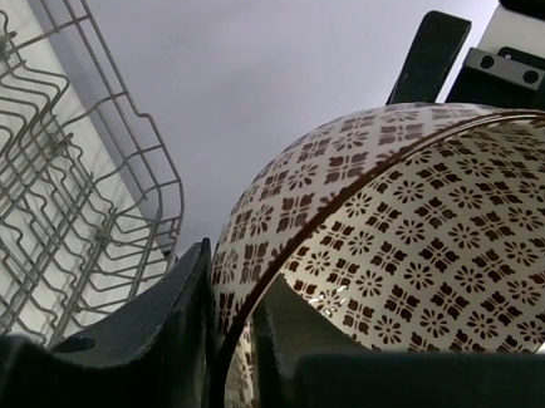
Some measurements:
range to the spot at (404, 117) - 111 mm
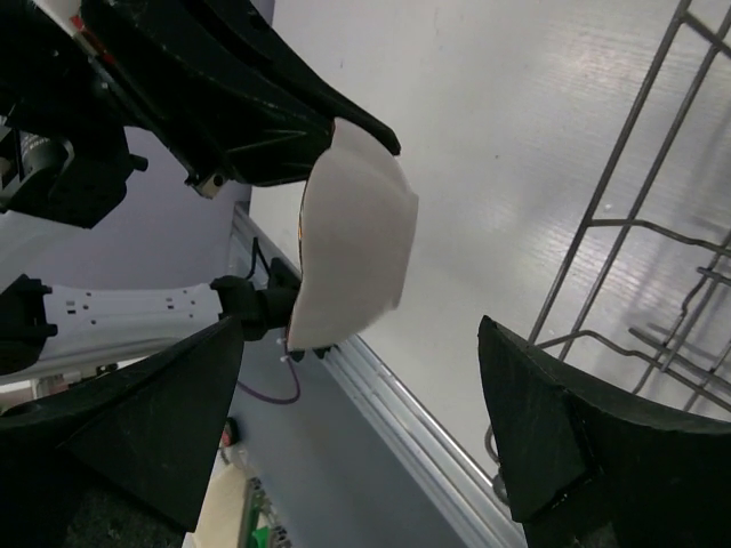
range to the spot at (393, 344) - 541 mm
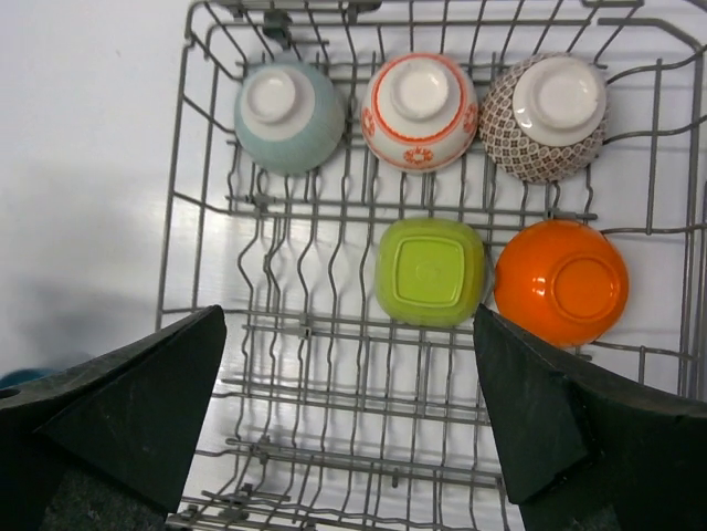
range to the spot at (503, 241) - 413 mm
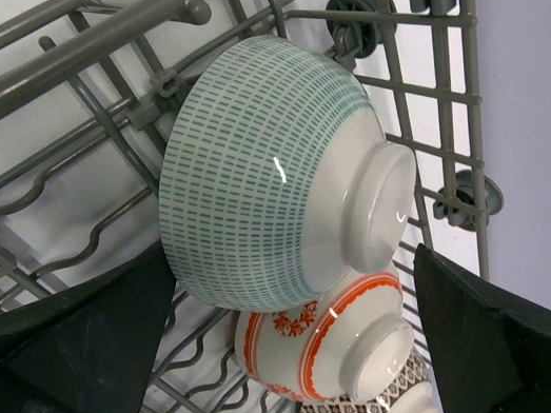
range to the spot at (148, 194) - 177 mm
